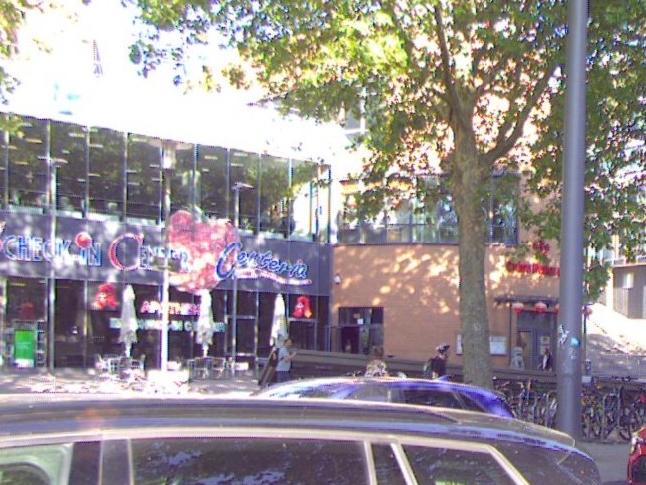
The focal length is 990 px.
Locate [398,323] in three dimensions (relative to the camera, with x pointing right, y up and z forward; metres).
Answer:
(3.49, -3.54, 45.21)

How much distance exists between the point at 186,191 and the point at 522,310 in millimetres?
17906

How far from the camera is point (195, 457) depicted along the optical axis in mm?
2435

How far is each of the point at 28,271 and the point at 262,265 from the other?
9.92 metres

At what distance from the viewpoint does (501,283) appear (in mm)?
44604

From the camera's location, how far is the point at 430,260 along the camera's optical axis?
4510 centimetres

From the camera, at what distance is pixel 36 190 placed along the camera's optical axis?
42.9 metres

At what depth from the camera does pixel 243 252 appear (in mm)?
45245

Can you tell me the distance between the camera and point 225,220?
148 ft

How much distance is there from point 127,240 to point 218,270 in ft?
13.4

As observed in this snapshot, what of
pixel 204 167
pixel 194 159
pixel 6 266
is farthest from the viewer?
pixel 204 167

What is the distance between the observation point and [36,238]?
135ft

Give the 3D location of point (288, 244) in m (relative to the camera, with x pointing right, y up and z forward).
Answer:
(-1.45, -0.14, 46.35)

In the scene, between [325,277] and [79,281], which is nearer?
[79,281]

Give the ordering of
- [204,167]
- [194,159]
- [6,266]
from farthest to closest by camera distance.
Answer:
1. [204,167]
2. [194,159]
3. [6,266]

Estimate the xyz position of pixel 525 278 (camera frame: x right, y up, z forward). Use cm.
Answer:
(934, -155, 4491)

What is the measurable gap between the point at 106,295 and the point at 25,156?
459 inches

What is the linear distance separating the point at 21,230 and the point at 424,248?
1665 cm

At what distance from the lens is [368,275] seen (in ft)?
151

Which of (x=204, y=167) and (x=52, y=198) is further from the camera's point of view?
(x=204, y=167)

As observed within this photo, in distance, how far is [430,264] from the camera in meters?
45.1

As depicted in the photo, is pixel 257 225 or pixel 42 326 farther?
pixel 257 225

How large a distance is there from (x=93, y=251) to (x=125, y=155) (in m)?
8.23
